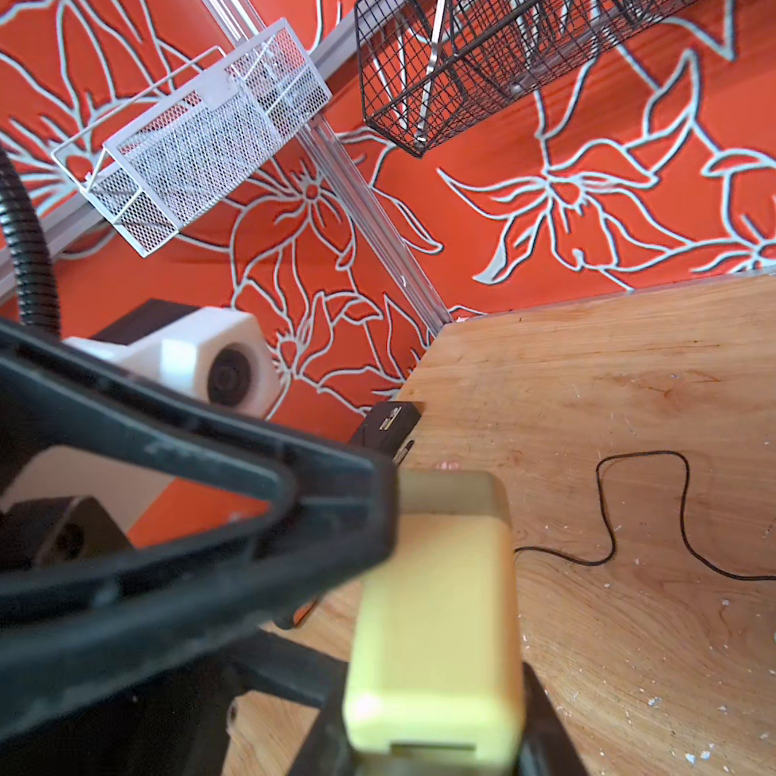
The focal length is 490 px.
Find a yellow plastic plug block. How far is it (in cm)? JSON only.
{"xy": [435, 691], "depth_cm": 6.9}
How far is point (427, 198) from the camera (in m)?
0.73
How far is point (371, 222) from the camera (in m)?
0.80
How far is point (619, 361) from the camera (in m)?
0.55
